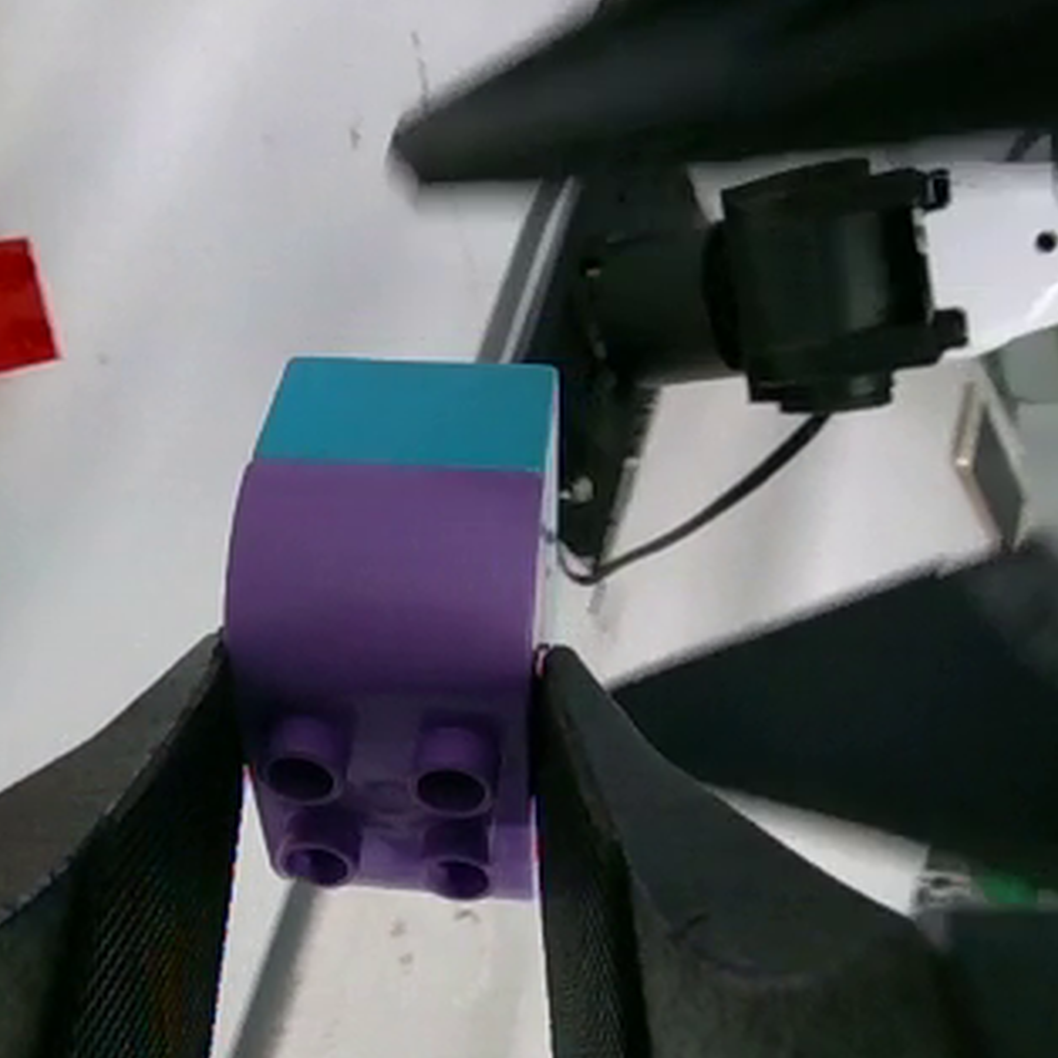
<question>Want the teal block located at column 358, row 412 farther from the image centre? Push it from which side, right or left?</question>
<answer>right</answer>
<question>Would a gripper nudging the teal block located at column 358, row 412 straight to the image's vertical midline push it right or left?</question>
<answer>right</answer>
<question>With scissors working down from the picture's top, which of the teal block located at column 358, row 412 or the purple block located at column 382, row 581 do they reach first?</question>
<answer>the teal block</answer>
